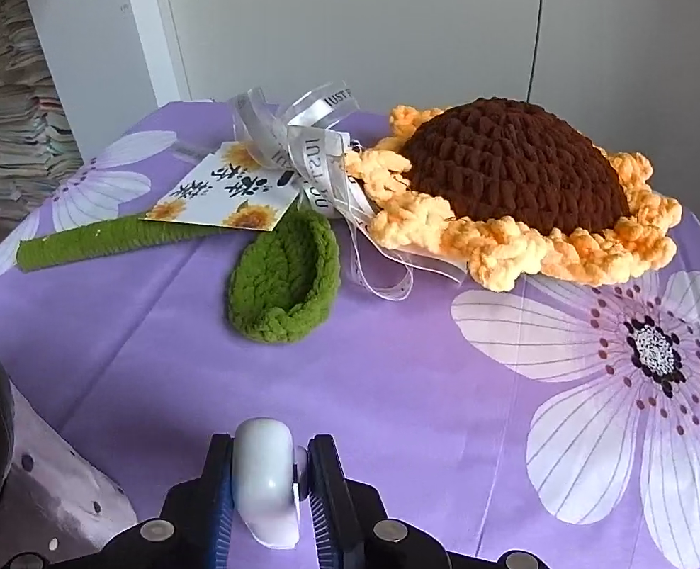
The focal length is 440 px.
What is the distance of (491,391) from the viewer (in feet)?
0.657

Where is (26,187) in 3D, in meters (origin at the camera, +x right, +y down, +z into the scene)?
(-0.896, -0.310, 0.974)

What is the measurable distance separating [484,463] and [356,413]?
0.063 m

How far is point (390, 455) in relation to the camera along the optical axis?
0.578 ft

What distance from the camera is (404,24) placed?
0.499m

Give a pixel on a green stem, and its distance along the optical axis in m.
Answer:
[105, 241], 0.246 m

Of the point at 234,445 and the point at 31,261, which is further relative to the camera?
the point at 31,261

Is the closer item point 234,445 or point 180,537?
point 180,537

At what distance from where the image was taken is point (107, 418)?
0.179m

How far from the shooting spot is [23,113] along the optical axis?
2.563 ft

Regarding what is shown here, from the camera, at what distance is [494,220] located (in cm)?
20.6

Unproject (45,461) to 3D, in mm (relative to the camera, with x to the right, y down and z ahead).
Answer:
(-83, 48, 91)

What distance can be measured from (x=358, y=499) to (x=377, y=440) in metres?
0.096

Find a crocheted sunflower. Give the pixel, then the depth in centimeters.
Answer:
(516, 192), 20.1 centimeters

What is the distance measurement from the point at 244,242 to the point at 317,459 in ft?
0.601

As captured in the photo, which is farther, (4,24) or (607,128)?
(4,24)

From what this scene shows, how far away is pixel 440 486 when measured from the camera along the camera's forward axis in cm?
16.7

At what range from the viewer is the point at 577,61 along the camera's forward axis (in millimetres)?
462

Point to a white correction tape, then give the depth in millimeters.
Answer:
(268, 482), 102 millimeters

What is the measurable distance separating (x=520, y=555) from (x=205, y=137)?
398 mm

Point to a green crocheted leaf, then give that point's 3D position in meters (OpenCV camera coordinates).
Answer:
[285, 284], at (-0.032, 0.000, 0.220)
